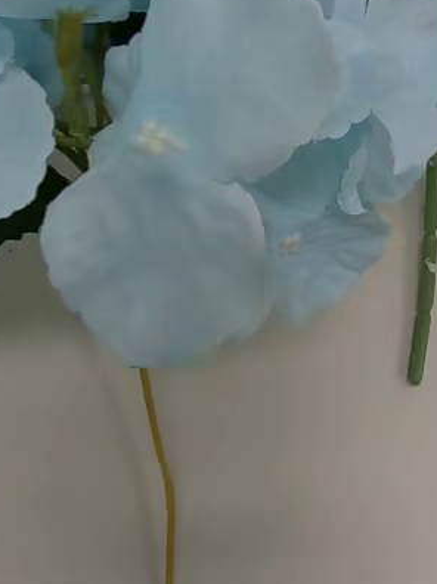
From the camera's point of view, which is nearer: point (19, 286) or point (371, 352)?
Should be point (19, 286).
Of point (47, 293) and point (49, 574), which sits deeper in the scene?
That's point (49, 574).
the camera and point (81, 481) more than 37 centimetres apart?
No.
Report the depth value at point (155, 432). (Unit: centimeters)
It's about 22.1 centimetres away.
depth of point (284, 331)
(Unit: centimeters)
22.0 centimetres.
